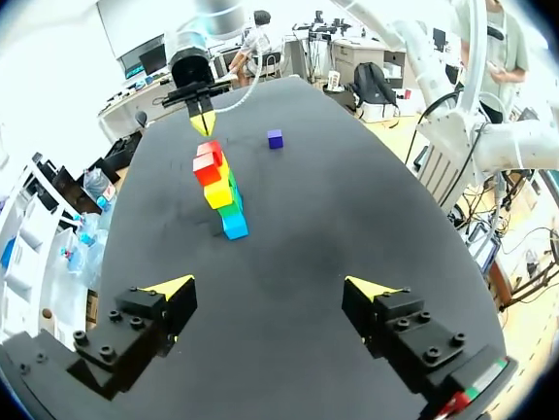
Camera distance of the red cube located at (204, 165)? 25.5 centimetres.
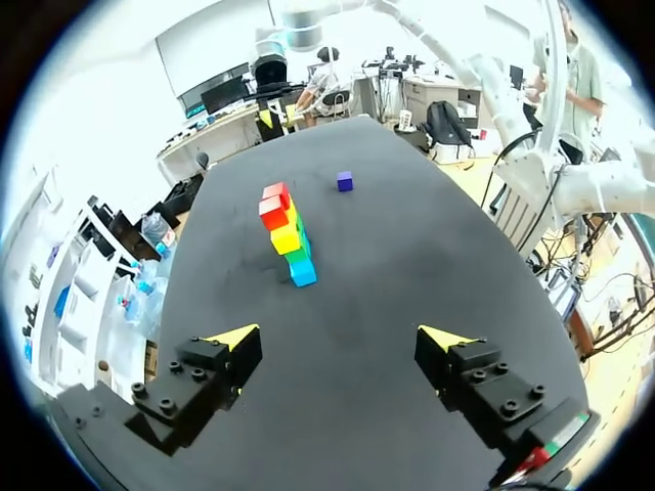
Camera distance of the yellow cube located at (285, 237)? 26.5 centimetres.
